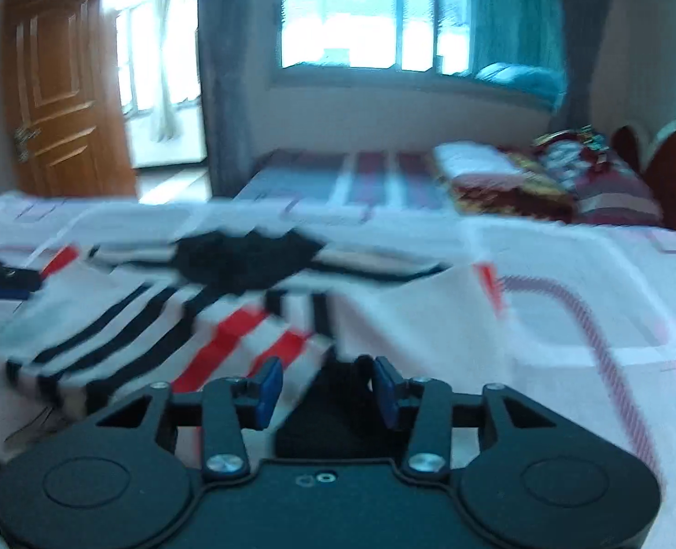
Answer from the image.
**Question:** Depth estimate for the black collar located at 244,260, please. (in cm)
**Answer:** 30.9 centimeters

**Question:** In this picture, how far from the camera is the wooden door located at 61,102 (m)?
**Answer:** 1.245 meters

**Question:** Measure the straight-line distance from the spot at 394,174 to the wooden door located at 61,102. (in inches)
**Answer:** 72.7 inches

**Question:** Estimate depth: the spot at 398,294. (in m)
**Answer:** 0.265 meters

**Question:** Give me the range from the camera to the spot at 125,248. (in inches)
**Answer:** 13.3 inches

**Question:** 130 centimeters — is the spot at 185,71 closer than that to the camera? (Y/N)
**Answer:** N

